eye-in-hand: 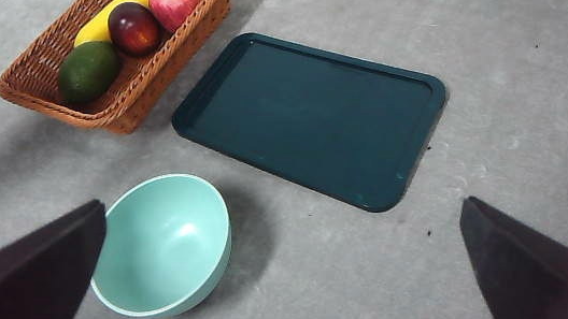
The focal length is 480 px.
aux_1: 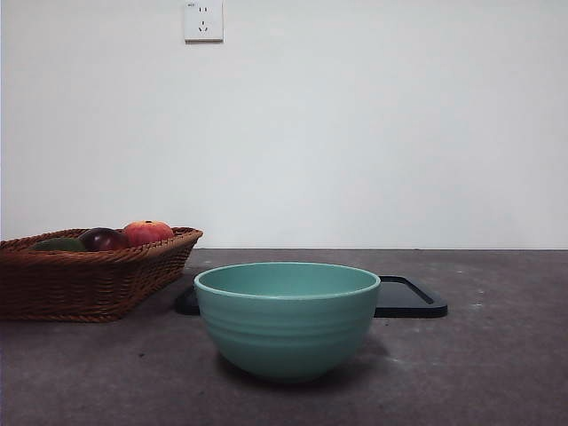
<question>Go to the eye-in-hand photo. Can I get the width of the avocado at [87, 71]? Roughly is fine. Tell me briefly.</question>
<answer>Maybe 6 centimeters.</answer>
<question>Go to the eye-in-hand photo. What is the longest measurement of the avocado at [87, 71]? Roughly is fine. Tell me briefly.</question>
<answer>Estimated 8 centimeters.</answer>
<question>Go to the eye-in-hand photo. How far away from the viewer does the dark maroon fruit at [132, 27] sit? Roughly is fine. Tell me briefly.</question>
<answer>Around 58 centimeters.</answer>
